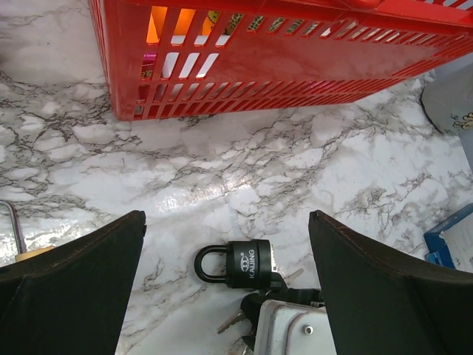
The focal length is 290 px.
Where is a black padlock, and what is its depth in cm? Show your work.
Pixel: (248, 258)
Edges: (194, 264), (272, 264)
Size in the image = 272 − 194 = 78 px
Real size ≈ 8.9 cm
Depth = focal length × real size / size in the image = 290 × 8.9 / 78 = 33.1 cm
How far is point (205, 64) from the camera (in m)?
0.22
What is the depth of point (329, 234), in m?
0.12
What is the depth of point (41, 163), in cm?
28.2
